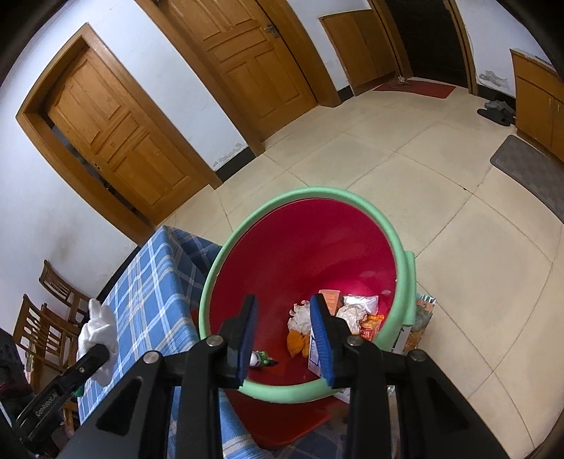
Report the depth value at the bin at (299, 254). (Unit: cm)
35.4 cm
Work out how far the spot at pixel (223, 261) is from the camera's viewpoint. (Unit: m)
0.294 m
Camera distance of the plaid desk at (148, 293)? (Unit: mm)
306 mm
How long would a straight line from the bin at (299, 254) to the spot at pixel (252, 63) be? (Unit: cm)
191.1 cm
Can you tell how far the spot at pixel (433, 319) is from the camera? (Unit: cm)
51.9 cm
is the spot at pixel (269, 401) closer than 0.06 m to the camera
no
